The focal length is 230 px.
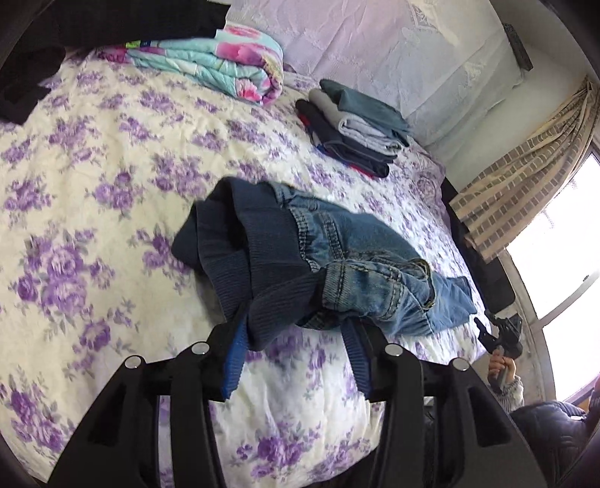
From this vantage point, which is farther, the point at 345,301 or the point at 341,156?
the point at 341,156

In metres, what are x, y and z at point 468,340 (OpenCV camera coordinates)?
(0.452, 0.256, 0.459)

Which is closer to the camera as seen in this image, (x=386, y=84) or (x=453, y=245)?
(x=386, y=84)

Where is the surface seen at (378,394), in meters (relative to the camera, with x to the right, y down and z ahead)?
(0.026, 0.049, 0.061)

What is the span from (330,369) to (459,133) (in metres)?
1.362

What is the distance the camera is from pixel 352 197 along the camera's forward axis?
45.7cm

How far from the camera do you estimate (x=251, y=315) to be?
10.6 centimetres

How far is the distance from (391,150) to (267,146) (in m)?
0.391

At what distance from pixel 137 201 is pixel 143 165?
0.050m

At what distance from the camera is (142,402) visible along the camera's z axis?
0.046 m

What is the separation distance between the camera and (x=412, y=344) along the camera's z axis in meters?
0.286

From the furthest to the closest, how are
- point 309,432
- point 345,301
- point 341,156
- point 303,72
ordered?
point 303,72
point 341,156
point 309,432
point 345,301

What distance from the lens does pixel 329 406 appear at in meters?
0.155

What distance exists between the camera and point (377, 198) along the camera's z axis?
0.539m

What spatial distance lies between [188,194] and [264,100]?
0.342 m

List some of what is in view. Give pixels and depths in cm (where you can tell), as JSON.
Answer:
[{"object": "rolled floral quilt", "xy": [221, 71], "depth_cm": 34.7}, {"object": "flowered bedspread", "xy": [92, 181]}, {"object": "curtain", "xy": [526, 181]}]

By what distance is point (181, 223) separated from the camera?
0.178 metres

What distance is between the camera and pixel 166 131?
0.752 feet
